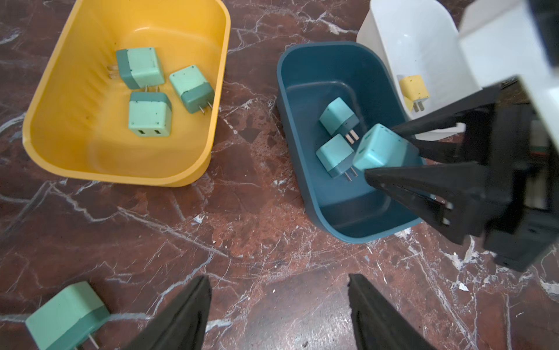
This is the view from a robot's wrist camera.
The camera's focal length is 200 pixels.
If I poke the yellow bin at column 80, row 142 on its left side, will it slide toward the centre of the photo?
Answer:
yes
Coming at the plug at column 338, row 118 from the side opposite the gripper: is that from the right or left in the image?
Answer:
right
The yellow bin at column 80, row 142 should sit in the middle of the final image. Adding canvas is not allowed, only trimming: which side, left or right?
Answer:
right
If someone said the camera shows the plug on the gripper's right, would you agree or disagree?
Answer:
agree
